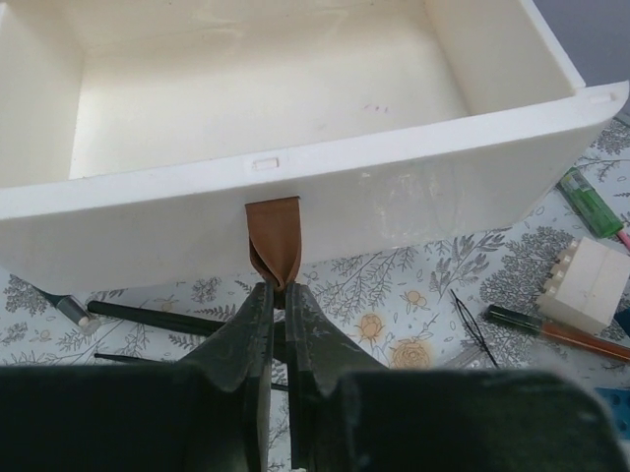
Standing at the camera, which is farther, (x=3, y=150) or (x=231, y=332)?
(x=3, y=150)

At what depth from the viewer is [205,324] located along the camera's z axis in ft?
1.11

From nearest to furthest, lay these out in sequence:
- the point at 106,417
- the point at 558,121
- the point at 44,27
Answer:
1. the point at 106,417
2. the point at 558,121
3. the point at 44,27

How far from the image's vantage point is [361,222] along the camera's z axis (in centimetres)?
17.8

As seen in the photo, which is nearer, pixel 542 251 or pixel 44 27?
pixel 44 27

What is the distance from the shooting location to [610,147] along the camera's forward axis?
42.8 centimetres

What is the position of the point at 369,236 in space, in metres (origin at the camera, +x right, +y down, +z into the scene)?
(0.024, 0.000, 0.190)

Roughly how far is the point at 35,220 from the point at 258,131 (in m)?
0.13

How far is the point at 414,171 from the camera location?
0.15m

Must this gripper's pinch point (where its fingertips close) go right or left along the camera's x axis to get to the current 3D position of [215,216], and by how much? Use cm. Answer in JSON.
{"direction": "left", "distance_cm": 2.7}

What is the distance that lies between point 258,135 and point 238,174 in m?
0.10

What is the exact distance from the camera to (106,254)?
0.17 m

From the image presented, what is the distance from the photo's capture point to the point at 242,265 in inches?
7.61

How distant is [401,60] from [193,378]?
265 millimetres

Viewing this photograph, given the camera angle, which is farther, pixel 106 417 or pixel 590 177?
pixel 590 177

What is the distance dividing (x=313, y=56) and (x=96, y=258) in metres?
0.18

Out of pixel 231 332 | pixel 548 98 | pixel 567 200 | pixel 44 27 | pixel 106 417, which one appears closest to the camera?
pixel 106 417

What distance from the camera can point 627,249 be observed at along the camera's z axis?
0.37 m

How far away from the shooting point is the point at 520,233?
1.258 ft

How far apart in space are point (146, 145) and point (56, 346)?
21.5 centimetres

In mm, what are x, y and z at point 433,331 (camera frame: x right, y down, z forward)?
(94, 77, 342)

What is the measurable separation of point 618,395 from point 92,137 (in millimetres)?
380

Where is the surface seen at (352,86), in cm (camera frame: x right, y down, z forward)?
(2.2, -9.0, 25.6)

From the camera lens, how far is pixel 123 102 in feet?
0.83

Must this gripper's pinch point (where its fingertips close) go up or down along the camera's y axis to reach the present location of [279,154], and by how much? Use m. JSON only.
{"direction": "up", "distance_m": 0.048}

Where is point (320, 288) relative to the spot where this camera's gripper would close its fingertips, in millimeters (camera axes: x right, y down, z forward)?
(15, 25, 215)

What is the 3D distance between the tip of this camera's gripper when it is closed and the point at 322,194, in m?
0.04
